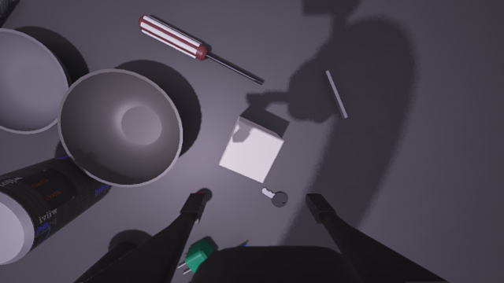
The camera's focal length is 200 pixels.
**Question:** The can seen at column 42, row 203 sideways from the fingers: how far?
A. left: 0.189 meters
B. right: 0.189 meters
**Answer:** A. left: 0.189 meters

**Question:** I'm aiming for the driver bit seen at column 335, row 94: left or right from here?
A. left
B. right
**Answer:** B. right

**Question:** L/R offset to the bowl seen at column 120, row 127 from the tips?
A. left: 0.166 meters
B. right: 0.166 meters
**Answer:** A. left: 0.166 meters

